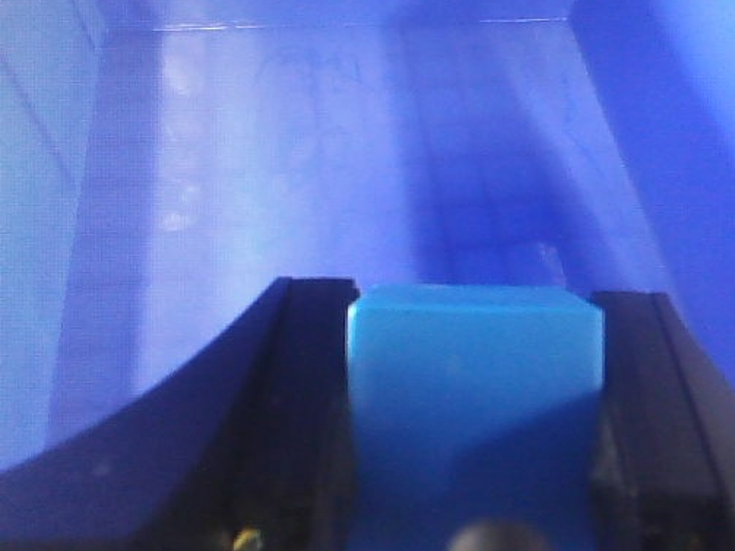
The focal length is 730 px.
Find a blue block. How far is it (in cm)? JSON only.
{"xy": [475, 382], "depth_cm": 9.0}
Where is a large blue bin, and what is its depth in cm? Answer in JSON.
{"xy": [579, 76], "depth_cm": 47.6}
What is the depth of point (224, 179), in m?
0.400
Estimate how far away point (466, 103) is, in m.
0.453
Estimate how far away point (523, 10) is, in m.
0.491
